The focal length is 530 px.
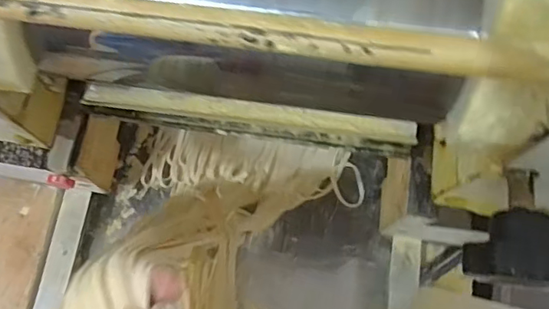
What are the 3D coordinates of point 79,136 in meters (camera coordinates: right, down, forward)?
(-0.192, -0.017, 0.505)

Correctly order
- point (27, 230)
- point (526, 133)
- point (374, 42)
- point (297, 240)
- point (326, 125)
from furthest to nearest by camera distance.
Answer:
1. point (297, 240)
2. point (27, 230)
3. point (326, 125)
4. point (526, 133)
5. point (374, 42)

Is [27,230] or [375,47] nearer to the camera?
[375,47]

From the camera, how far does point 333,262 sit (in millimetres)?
663

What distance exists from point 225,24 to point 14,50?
0.14 metres

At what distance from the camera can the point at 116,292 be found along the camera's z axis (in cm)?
28.5

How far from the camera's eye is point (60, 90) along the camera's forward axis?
0.43 metres

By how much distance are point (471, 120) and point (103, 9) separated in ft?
0.66

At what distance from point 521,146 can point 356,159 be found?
15.63 inches

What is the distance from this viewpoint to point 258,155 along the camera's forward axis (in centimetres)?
68.1

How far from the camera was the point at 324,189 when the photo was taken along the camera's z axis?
0.68 metres

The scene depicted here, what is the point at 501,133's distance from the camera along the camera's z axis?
0.29 m

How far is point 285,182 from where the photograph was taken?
2.219 ft

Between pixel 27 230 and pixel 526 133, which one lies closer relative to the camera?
pixel 526 133

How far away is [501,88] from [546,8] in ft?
0.14

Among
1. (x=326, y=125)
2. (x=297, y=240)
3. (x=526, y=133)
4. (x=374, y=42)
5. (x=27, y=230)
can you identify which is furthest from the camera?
(x=297, y=240)

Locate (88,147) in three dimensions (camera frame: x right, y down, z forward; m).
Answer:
(-0.195, -0.007, 0.539)

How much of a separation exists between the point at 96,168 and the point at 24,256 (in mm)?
142

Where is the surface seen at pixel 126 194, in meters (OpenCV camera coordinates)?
(-0.191, 0.052, 0.671)

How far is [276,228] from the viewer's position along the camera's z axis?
26.45 inches

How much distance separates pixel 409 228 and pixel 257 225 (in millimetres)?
192

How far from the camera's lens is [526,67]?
239 mm

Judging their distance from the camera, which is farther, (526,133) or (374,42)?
(526,133)
